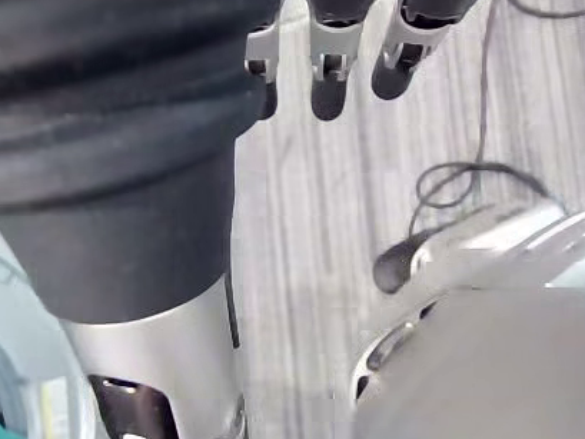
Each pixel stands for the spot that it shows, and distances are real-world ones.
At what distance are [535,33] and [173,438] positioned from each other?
0.659m

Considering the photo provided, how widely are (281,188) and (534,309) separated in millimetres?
531

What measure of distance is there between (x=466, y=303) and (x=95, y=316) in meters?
0.176

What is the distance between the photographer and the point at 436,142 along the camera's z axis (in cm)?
60.8

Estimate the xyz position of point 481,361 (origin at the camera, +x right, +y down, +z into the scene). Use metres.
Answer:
(0.071, 0.053, 0.172)

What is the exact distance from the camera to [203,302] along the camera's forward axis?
67 mm

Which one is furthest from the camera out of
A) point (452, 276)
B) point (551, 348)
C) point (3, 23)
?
point (452, 276)

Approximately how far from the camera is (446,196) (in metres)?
0.600

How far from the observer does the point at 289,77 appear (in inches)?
27.07

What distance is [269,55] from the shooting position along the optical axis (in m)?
0.145

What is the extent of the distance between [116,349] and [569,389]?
5.52 inches

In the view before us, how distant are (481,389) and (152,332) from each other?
0.462 feet

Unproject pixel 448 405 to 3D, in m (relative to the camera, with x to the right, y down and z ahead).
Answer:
(0.058, 0.069, 0.168)

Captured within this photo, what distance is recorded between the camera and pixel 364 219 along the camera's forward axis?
637mm

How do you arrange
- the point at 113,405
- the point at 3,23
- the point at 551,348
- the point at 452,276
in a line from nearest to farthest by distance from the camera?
1. the point at 3,23
2. the point at 113,405
3. the point at 551,348
4. the point at 452,276

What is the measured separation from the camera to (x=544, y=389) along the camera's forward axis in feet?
0.482

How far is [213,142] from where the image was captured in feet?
0.200

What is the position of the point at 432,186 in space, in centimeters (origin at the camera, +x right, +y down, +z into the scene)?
(19.0, -4.5, 60.7)

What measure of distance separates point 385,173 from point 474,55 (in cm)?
19.3

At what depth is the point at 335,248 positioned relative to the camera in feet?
2.132

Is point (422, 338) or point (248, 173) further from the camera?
point (248, 173)

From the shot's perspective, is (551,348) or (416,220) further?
(416,220)

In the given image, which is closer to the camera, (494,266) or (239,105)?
(239,105)
